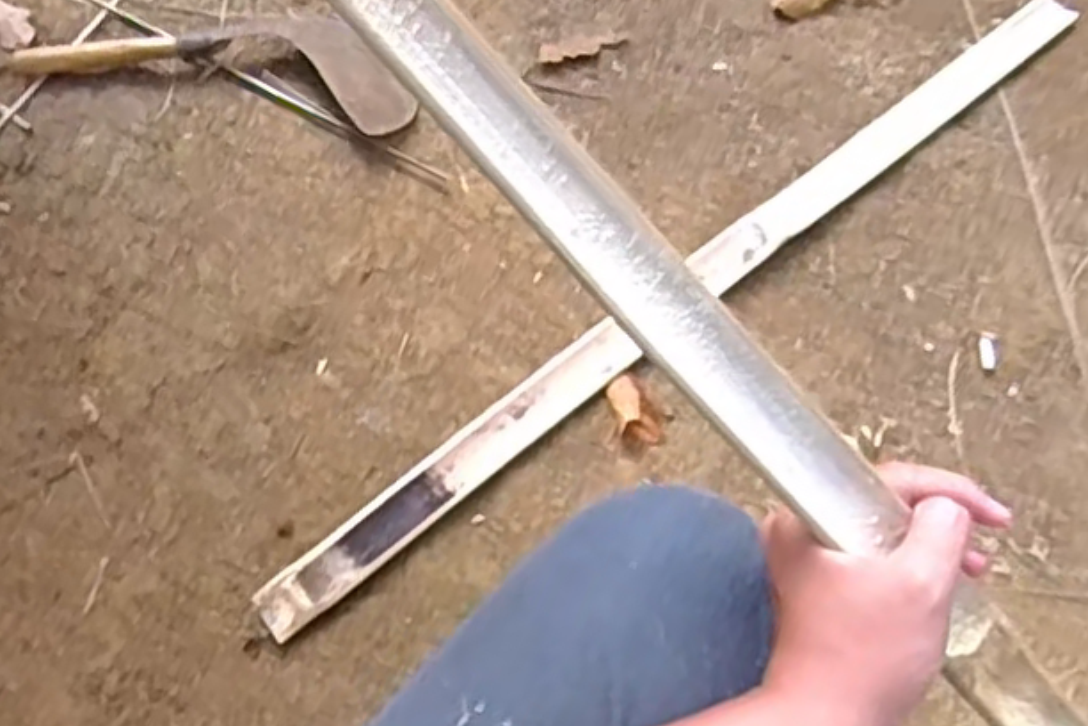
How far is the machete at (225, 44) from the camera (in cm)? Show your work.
Edges: (14, 52), (412, 125)
Real span ≈ 38.3 cm
Apparent span = √((412 − 14)² + (125 − 52)²) = 405 px
Focal length ≈ 1040 px
Depth = focal length × real span / apparent span = 1040 × 38.3 / 405 = 98.4 cm
